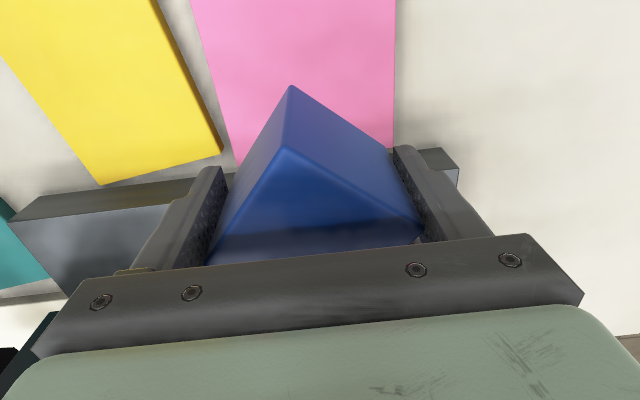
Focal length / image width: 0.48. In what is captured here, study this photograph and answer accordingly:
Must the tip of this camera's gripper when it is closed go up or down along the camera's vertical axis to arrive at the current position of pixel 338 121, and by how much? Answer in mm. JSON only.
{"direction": "up", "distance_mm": 23}

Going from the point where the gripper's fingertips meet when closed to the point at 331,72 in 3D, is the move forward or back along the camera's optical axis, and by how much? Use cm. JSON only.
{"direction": "forward", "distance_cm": 6.3}

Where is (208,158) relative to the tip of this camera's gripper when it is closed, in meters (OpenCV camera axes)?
(-0.090, -0.022, 0.110)

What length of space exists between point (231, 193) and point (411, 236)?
81 mm

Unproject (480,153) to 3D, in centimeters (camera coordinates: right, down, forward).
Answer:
(14.2, -4.1, 28.3)

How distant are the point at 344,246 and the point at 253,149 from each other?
0.07 metres

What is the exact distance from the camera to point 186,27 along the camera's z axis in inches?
8.60

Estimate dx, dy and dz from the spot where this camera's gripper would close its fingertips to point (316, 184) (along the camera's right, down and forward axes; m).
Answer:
(0.005, 0.009, -0.063)

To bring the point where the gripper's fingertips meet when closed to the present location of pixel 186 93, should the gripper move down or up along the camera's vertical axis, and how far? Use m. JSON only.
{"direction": "up", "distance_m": 0.063}

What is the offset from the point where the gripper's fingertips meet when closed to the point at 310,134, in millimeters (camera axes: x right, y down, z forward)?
(2, -9, -50)

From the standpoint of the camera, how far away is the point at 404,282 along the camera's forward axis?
0.07 m

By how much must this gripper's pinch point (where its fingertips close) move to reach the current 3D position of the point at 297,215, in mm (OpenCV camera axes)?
(-2, 19, -56)

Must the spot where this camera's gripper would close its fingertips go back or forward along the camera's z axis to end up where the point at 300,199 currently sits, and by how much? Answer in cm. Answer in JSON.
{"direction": "back", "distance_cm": 6.0}

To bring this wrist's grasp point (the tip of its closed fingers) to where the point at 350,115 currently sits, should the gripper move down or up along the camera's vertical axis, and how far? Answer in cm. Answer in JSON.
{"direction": "up", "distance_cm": 5.1}

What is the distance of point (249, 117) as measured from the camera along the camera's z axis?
0.791 feet

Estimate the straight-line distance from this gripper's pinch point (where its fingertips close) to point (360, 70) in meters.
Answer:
0.11

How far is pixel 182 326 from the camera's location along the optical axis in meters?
0.07

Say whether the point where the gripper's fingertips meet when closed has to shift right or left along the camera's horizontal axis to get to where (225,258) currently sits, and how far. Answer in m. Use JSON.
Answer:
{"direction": "left", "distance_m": 0.029}

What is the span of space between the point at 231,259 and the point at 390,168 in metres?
0.08

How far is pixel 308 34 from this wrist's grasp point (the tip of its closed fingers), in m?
0.11
